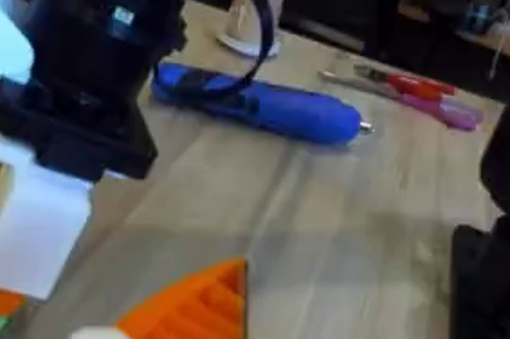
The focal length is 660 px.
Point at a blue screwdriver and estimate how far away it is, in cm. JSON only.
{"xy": [307, 116], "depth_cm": 63.2}
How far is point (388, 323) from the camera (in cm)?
45.4
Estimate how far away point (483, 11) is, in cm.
194.2
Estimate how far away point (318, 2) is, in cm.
178.0
